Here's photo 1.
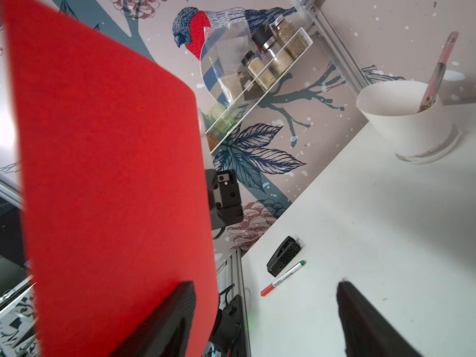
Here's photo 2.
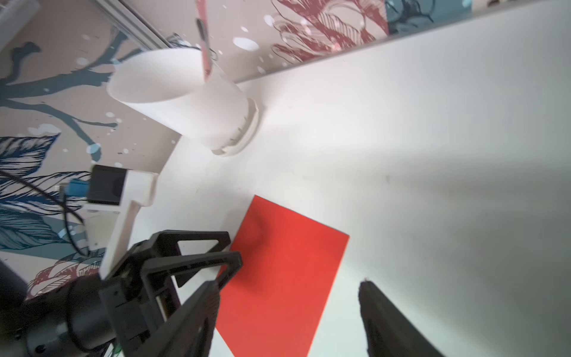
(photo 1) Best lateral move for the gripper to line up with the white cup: right.
